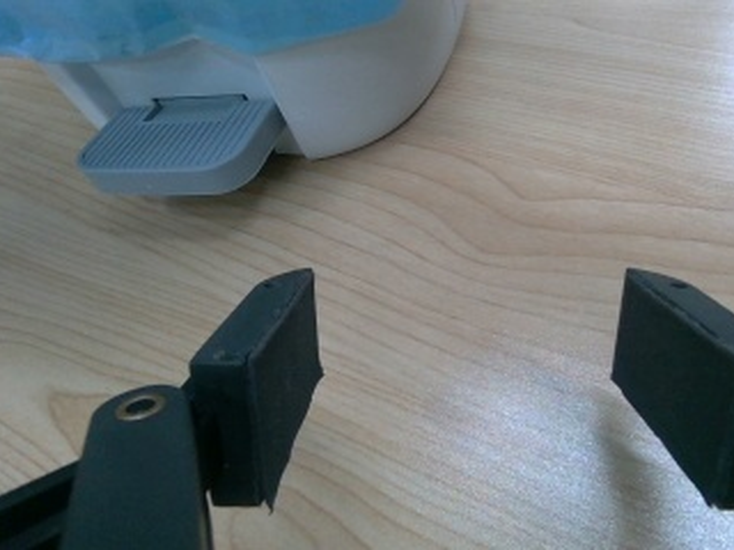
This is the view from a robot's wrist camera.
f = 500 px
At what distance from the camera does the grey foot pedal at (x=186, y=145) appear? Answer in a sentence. I'd say 16.4 cm.
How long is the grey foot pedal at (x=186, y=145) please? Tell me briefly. Probably 6.7 cm.
